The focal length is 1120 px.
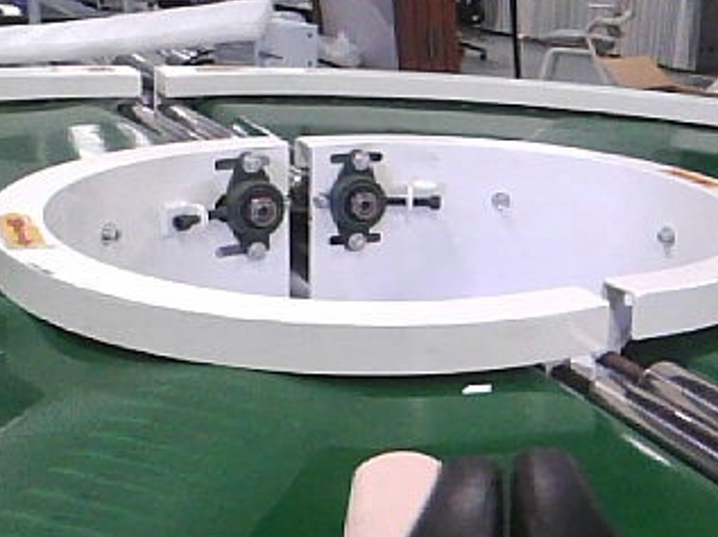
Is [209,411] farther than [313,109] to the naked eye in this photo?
No

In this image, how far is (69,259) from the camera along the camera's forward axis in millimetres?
751

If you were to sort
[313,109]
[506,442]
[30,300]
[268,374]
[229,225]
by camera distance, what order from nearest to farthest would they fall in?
[506,442]
[268,374]
[30,300]
[229,225]
[313,109]

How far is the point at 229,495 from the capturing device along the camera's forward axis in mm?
535

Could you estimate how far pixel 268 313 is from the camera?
66.2 centimetres

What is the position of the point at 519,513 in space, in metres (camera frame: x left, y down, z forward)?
(-0.015, 0.022, 0.101)

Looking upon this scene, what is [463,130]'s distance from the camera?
156.9 centimetres

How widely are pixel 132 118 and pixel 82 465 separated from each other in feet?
3.148

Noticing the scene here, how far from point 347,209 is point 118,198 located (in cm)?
25.4

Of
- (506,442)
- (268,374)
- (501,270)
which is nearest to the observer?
(506,442)

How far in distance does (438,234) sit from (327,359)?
0.579m

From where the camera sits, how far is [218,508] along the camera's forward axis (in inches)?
20.55

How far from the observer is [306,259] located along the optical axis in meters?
1.198

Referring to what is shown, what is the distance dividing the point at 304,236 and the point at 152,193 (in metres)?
0.186

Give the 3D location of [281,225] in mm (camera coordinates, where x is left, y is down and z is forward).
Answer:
(77, -44, 1154)

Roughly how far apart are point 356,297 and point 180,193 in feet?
0.784

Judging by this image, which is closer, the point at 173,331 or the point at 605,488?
the point at 605,488

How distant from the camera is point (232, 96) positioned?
1713 millimetres

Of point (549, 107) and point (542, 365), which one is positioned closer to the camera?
point (542, 365)

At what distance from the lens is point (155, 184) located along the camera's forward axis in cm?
106.6

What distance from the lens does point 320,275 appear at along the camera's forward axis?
120.6cm

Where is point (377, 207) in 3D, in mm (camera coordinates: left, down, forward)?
(-19, -65, 1189)

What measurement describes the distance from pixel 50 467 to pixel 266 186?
1.964 ft
